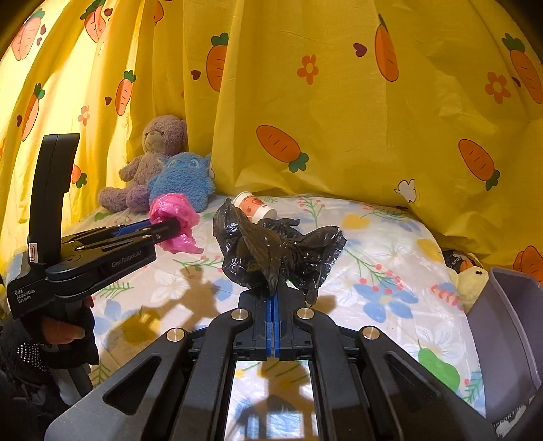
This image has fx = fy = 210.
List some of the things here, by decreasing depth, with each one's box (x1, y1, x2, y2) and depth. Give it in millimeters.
1. brown teddy bear: [98, 115, 187, 212], 589 mm
2. blue plush toy: [148, 152, 214, 212], 527 mm
3. paper cup: [233, 192, 277, 223], 425 mm

